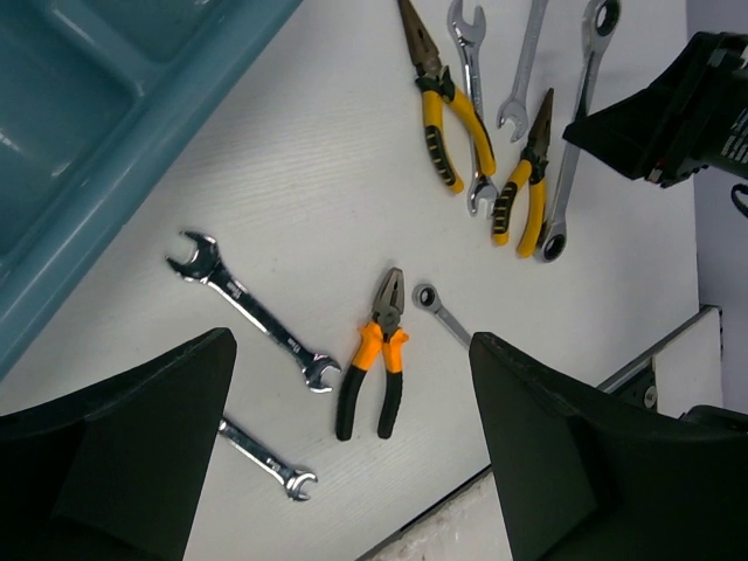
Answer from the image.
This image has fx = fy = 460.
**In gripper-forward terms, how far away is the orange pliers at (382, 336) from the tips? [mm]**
approx. 117 mm

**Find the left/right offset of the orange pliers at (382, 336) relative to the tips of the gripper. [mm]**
15 mm right

